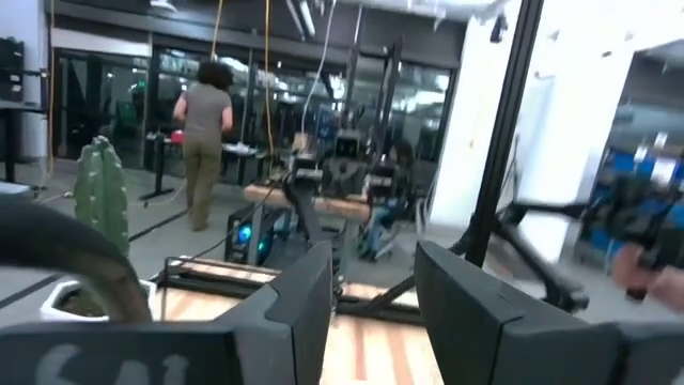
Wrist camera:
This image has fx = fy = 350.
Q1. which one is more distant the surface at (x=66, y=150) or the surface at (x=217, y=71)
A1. surface at (x=66, y=150)

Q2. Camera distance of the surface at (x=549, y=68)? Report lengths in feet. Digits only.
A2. 13.1

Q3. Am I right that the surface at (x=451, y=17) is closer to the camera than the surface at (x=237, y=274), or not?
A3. No.

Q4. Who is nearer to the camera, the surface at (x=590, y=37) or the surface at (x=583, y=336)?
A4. surface at (x=583, y=336)

